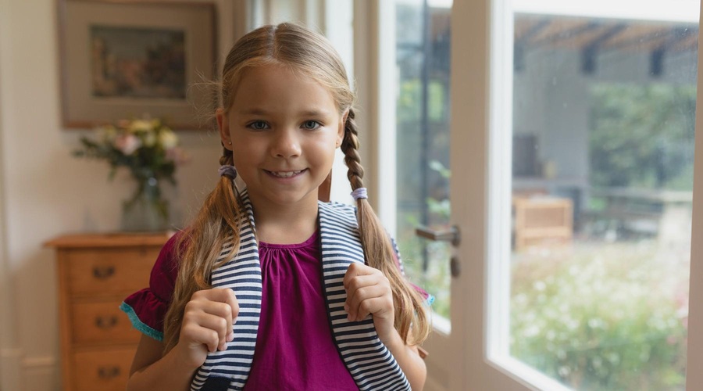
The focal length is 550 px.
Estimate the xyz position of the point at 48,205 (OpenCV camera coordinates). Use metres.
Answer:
(-1.57, 0.05, 2.85)

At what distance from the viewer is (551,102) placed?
1213 millimetres

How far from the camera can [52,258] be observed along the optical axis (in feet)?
9.43

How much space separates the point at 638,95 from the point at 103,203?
8.67ft

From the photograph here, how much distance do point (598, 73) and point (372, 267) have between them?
2.30ft

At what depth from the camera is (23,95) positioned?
9.12 feet

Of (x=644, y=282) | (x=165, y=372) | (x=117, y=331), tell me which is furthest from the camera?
(x=117, y=331)

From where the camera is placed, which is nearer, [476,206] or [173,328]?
[173,328]

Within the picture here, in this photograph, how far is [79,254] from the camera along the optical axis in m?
2.51

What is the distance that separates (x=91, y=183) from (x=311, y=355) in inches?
97.6

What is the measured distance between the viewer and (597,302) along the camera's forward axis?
1189 millimetres

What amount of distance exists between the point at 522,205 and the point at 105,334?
2.09 metres

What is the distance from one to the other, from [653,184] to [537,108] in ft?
0.94

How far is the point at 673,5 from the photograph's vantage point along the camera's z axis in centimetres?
84

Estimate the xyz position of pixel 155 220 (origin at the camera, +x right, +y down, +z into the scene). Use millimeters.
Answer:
(-983, 124, 2766)

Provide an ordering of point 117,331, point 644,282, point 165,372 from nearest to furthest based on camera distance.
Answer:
point 165,372 → point 644,282 → point 117,331

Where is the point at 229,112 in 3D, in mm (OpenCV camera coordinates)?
(-188, -127, 846)

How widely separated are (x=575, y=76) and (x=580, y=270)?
17.2 inches

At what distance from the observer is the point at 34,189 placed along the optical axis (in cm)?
283

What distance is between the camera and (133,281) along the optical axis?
2.57 meters

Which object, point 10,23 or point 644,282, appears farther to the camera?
point 10,23

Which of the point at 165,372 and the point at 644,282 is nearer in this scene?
the point at 165,372

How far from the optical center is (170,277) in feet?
2.89
